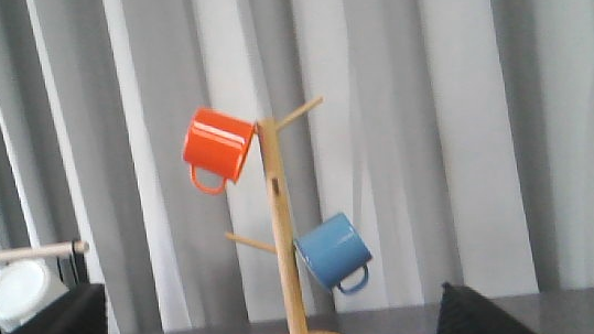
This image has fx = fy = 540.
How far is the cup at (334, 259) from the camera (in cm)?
63.2
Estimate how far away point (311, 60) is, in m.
0.77
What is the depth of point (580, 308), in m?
0.69
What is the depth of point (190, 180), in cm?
83.8
